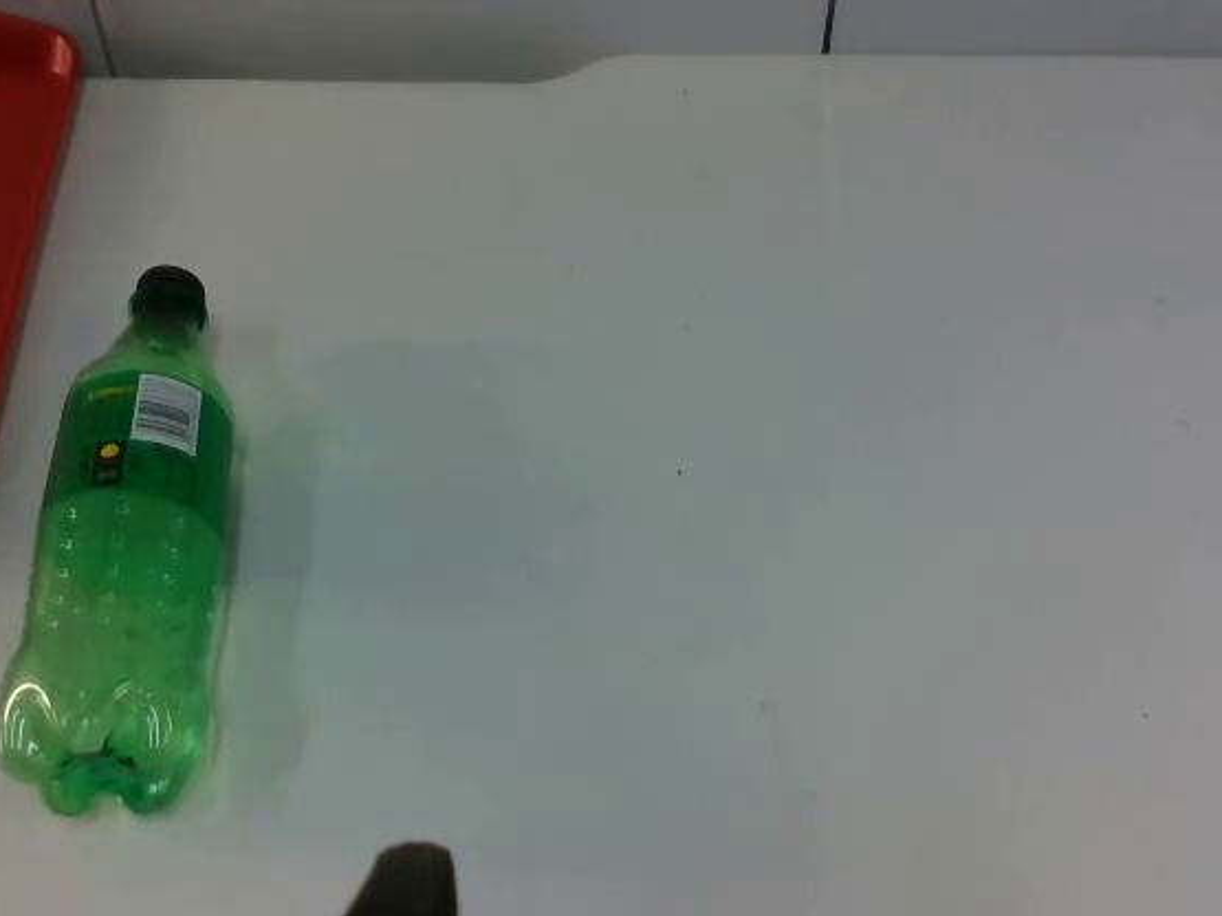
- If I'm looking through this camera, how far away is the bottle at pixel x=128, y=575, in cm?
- roughly 44.2 cm
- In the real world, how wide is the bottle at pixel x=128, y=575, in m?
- roughly 0.067 m
